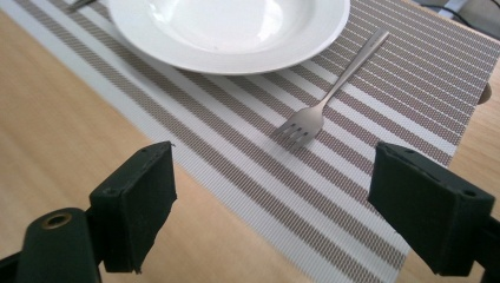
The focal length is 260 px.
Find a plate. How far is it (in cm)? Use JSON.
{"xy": [210, 37], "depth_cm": 23.7}
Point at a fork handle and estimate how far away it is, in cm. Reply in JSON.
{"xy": [372, 44], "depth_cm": 24.2}
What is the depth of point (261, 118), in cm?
20.5
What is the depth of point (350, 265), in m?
0.158
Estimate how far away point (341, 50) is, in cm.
24.6
